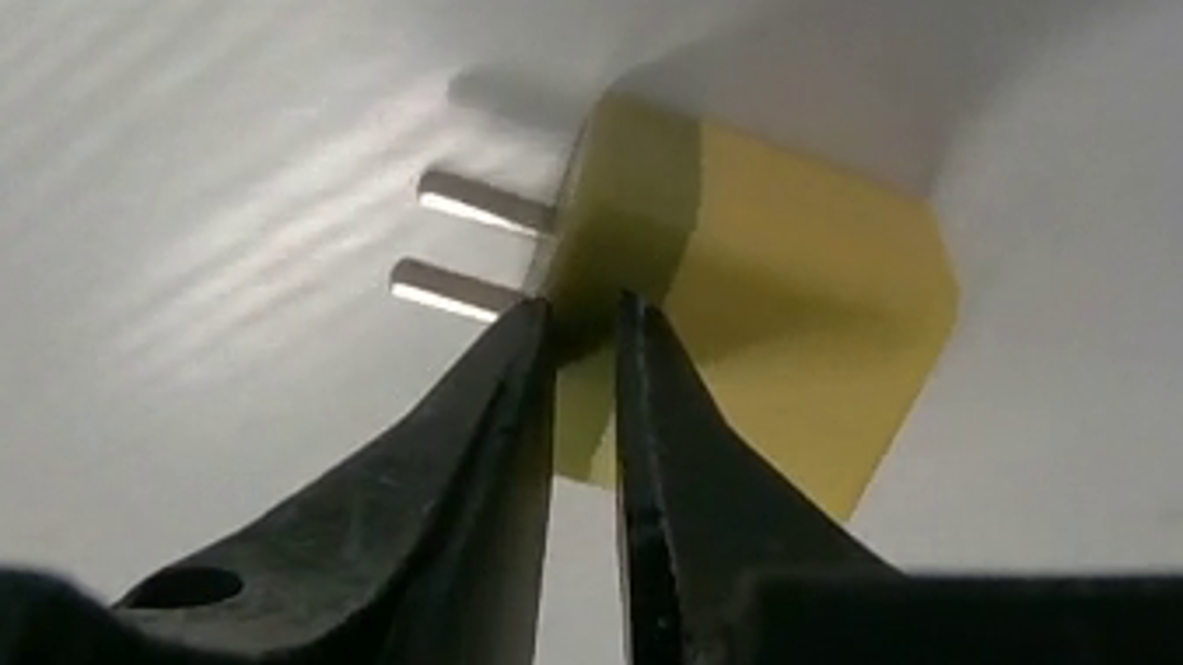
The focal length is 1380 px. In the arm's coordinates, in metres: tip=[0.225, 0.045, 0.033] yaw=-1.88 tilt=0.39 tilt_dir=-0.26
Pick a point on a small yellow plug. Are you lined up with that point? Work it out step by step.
Small yellow plug: pixel (796, 299)
Spot straight below the gripper: (581, 338)
Offset right in the picture ≈ 0.022 m
Offset up in the picture ≈ 0.006 m
Picture right, in the arm's axes = (cos(yaw), sin(yaw)) = (cos(-1.88), sin(-1.88)) = (-0.304, -0.953)
Picture up, in the arm's axes = (-sin(yaw), cos(yaw)) = (0.953, -0.304)
Move = offset right * picture right + offset up * picture up = 0.022 * (-0.304, -0.953) + 0.006 * (0.953, -0.304) = (-0.001, -0.023) m
Goal = tip + move = (0.225, 0.045) + (-0.001, -0.023) = (0.224, 0.022) m
Length of the move = sqrt((-0.001)^2 + (-0.023)^2) = 0.023 m
Lined up (within 0.02 m)? 0.023 >= 0.02, so no
